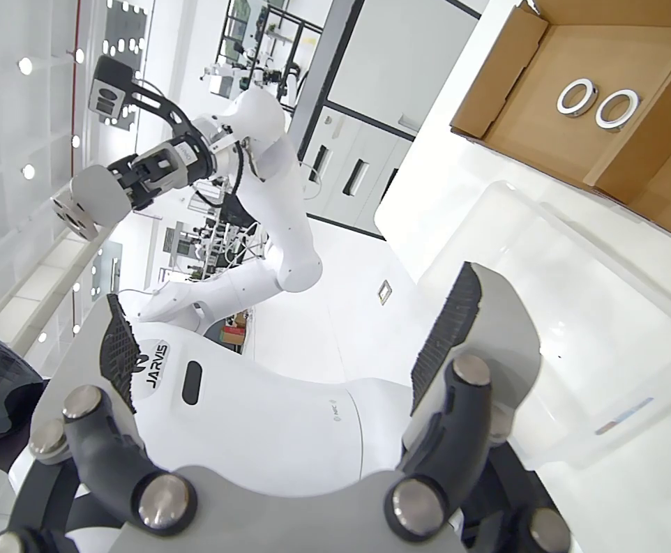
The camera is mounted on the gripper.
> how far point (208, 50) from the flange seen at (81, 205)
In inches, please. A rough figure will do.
217
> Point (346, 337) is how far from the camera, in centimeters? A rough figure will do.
267
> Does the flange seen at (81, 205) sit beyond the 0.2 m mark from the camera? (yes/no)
Yes.
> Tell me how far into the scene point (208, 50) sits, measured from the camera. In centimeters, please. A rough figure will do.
454
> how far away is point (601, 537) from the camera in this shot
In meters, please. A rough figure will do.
0.34
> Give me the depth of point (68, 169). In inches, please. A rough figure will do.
191
